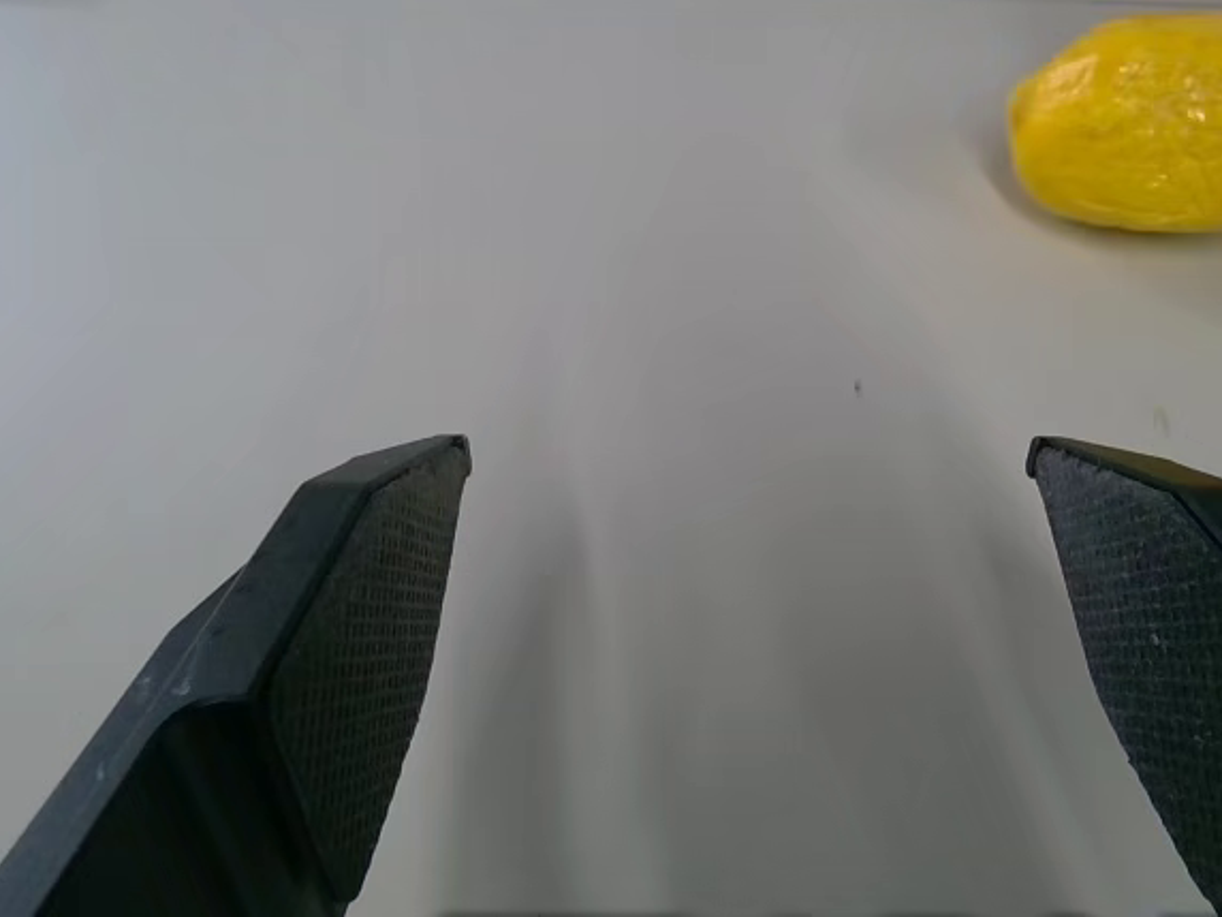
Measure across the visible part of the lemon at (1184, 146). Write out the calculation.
True size ≈ 4.9 cm
Edge pixels: (1178, 16), (1188, 231)
Size in pixels = √((1188 − 1178)² + (231 − 16)²) = 215 px
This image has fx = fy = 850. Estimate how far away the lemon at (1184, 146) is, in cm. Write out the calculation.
Depth = focal length × true size / size in pixels = 850 × 4.9 / 215 = 19.4 cm
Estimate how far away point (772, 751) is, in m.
0.122
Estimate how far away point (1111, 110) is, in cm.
18.8
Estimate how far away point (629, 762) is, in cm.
12.1
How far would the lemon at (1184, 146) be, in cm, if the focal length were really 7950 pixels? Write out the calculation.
Depth = focal length × true size / size in pixels = 7950 × 4.9 / 215 = 181.2 cm
